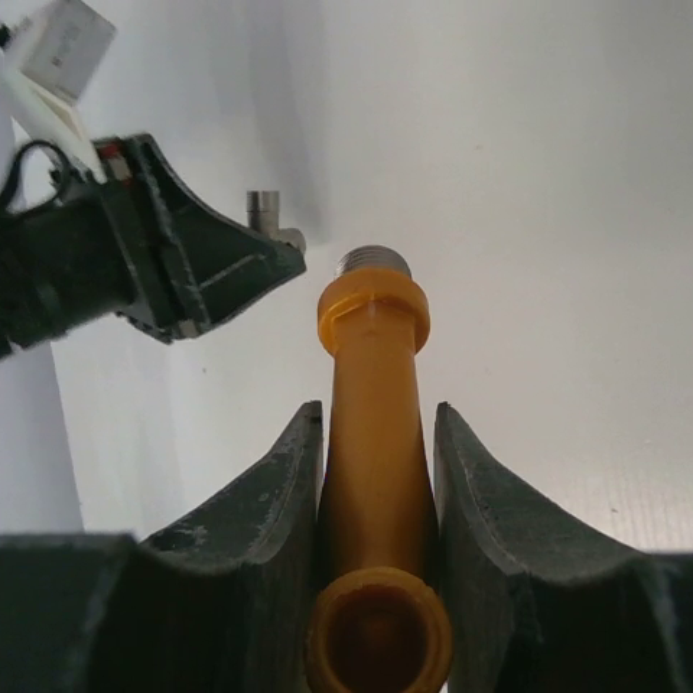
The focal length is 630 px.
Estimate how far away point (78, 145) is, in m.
0.270
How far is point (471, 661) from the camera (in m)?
0.078
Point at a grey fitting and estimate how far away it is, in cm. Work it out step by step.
Pixel: (370, 256)
Endpoints: (341, 261), (404, 261)
Size in the image = 404 - 341 = 63 px
Physical size ≈ 1.6 cm
Depth = focal length · physical size / size in the image = 630 · 1.6 / 63 = 16.0 cm
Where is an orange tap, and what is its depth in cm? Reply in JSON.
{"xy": [378, 621], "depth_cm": 9.0}
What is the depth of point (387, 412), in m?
0.121
